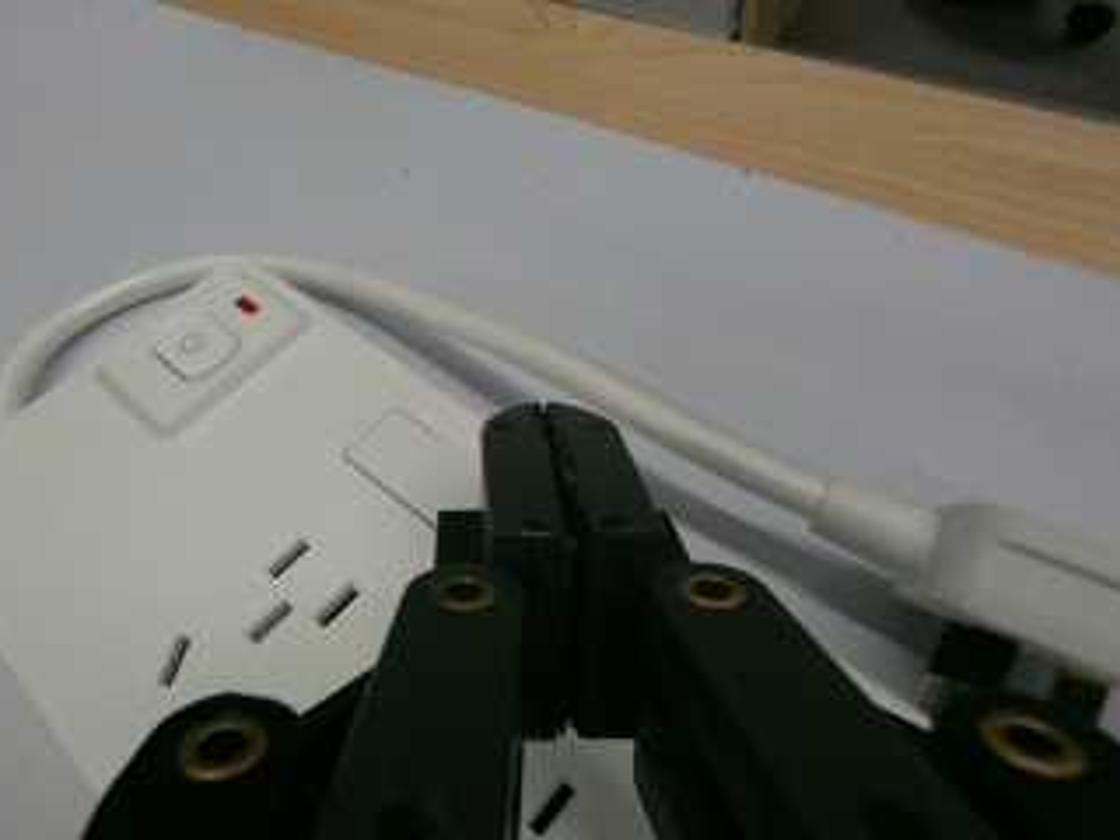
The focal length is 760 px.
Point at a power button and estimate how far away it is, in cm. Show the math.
Pixel: (194, 341)
Edge pixels: (170, 366), (215, 322)
Span in the image = sqrt((215 - 170)^2 + (366 - 322)^2) = 63 px
Physical span ≈ 1.3 cm
Depth = focal length * physical span / span in the image = 760 * 1.3 / 63 = 15.7 cm
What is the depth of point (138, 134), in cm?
25.6
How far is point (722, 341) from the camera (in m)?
0.176
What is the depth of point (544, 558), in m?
0.077
